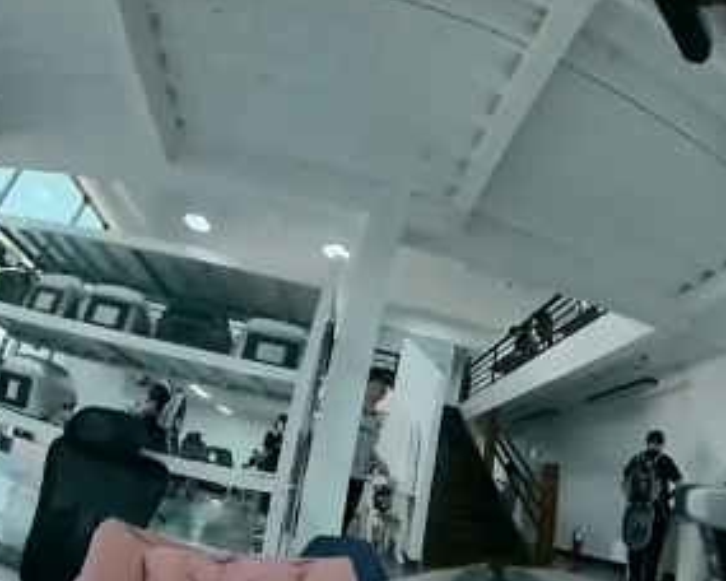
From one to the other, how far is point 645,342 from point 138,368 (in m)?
4.004

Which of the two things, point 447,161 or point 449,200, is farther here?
point 449,200

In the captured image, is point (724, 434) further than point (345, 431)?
Yes

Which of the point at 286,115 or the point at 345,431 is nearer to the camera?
the point at 345,431

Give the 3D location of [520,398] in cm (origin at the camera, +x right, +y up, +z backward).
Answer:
(230.2, -158.1, -521.4)

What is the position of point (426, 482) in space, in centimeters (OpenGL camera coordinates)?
(56.9, -193.6, -355.4)

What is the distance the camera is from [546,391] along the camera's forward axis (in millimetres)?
4728

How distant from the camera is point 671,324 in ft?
8.271

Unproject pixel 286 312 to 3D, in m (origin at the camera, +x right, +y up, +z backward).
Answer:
(-0.406, -0.109, -2.130)

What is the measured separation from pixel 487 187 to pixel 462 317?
6.383m

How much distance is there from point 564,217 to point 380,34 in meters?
1.554

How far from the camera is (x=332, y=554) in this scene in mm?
1443

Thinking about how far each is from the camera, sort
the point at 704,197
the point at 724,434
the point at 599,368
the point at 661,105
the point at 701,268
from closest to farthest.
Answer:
the point at 661,105, the point at 704,197, the point at 701,268, the point at 724,434, the point at 599,368

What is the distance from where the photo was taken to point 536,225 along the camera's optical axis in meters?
2.505

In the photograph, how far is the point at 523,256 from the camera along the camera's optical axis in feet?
8.305

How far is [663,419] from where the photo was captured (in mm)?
3328

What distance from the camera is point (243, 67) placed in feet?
6.900

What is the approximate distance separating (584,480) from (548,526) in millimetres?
1392

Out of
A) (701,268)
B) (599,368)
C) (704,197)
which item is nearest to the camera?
(704,197)

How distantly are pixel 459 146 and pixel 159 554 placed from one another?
2250 mm

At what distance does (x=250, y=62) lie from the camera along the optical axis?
2.064 m

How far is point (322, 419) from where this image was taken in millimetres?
1908

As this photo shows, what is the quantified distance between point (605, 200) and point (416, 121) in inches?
48.30
